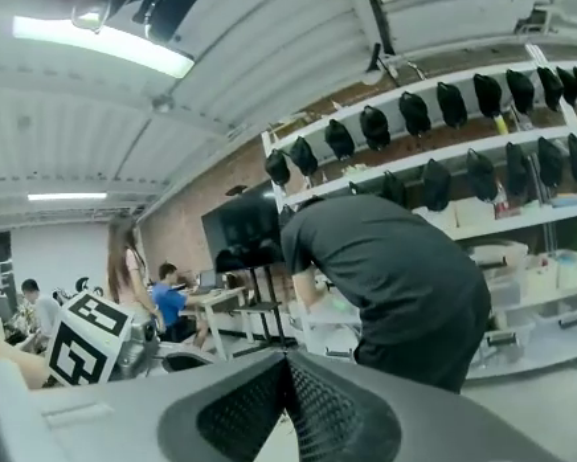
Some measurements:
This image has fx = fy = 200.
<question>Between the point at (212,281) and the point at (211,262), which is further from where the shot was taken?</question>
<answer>The point at (211,262).</answer>
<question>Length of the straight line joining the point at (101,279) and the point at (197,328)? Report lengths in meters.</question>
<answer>3.65 meters.</answer>
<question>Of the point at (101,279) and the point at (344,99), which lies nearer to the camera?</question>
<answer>The point at (344,99).</answer>
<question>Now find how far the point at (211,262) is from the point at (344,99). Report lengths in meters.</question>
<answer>2.72 meters.</answer>
